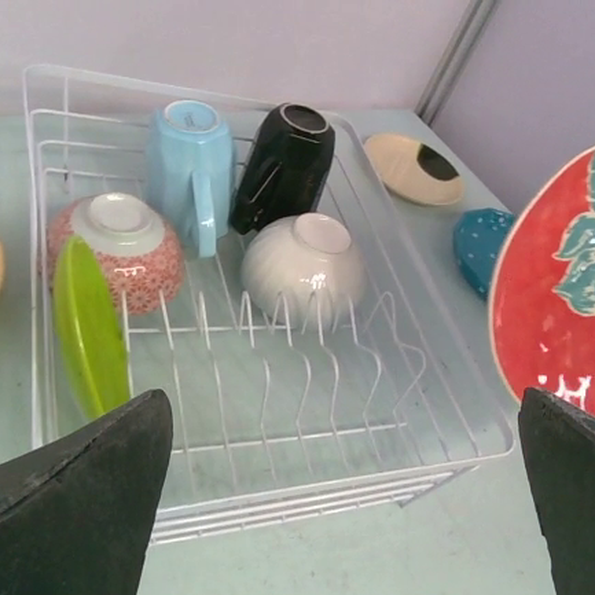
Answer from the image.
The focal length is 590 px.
**Question:** How far sideways must you move the gripper to be aligned with the white bowl near (302, 271)?
[a] 4.0 cm left [b] 4.0 cm right
**Answer:** [a]

**Question:** Where is the black mug near (290, 158) left-right relative to the gripper fingers, and how far?
[a] 5.3 cm right [b] 5.3 cm left
**Answer:** [b]

**Question:** how far is the light-blue cup near (188, 143) off the gripper centerline, left or right?
[a] 13.1 cm right [b] 13.1 cm left
**Answer:** [b]

**Question:** Is the gripper going to be short of the light-blue cup near (188, 143) even after moving 50 cm in the direction it points?
[a] Yes [b] No
**Answer:** [b]

**Question:** How far ahead of your fingertips is the white bowl near (302, 271), counting only the way the gripper faces?
[a] 98.7 cm [b] 28.7 cm [c] 53.3 cm [d] 182.8 cm
**Answer:** [b]

